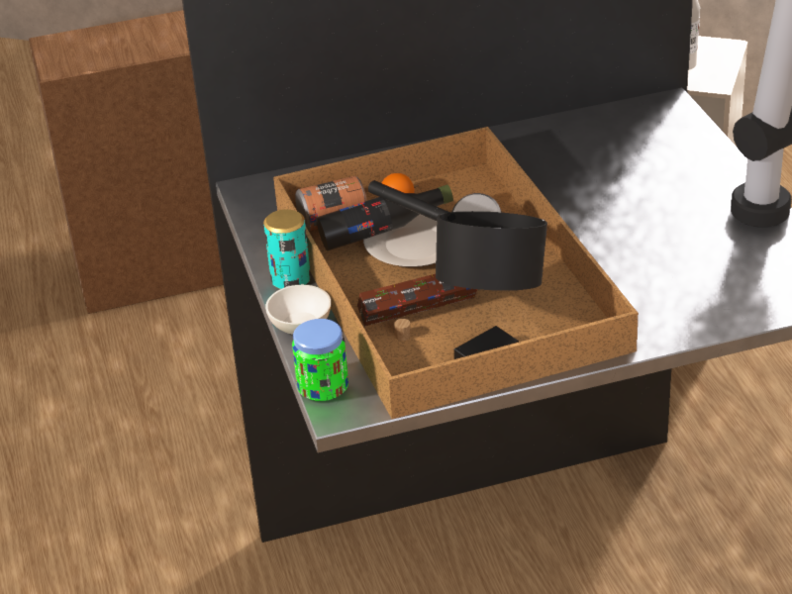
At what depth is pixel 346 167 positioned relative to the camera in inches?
113.80

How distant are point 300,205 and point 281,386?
23.34 inches

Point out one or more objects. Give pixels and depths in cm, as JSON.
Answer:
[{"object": "can", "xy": [329, 198], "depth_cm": 280.7}, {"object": "jar", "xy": [320, 359], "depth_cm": 243.0}]

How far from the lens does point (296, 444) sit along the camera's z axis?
3.407 meters

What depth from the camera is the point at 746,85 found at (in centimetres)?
474.8

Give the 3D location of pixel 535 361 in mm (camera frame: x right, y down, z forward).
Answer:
(209, 97, 2477)

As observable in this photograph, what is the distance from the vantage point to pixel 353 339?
255.8 cm

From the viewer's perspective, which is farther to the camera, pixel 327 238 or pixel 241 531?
pixel 241 531

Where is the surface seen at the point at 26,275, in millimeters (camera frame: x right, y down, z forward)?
(-982, -57, 4386)

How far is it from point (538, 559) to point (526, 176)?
99.2 centimetres

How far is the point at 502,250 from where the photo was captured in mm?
2466

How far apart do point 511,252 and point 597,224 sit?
0.394 meters

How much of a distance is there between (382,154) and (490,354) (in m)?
0.595

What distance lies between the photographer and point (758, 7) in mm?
4595

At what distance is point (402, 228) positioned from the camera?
2.830 meters

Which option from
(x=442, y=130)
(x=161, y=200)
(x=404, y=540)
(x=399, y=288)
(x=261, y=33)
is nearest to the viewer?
(x=399, y=288)

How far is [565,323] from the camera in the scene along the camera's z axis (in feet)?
8.530
